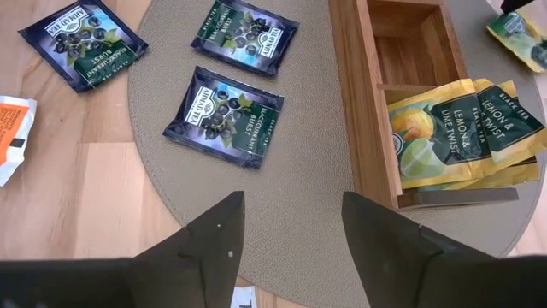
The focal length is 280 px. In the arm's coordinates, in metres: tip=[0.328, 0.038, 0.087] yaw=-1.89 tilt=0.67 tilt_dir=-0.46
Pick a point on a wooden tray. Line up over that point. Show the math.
Wooden tray: at (346, 102)
Going straight down, the gripper lands at: (271, 220)
Gap right in the picture ≈ 0.062 m
Gap up in the picture ≈ 0.096 m
Picture right, in the arm's axes = (cos(yaw), sin(yaw)) = (cos(-1.89), sin(-1.89)) = (-0.314, -0.949)
Picture up, in the arm's axes = (-sin(yaw), cos(yaw)) = (0.949, -0.314)
Move = gap right × picture right + gap up × picture up = 0.062 × (-0.314, -0.949) + 0.096 × (0.949, -0.314) = (0.072, -0.089) m
New position = tip + move = (0.328, 0.038) + (0.072, -0.089) = (0.400, -0.051) m
Distance to move = √(0.072² + (-0.089)²) = 0.114 m
Lined up before moving (within 0.02 m)? 0.114 ≥ 0.02, so no
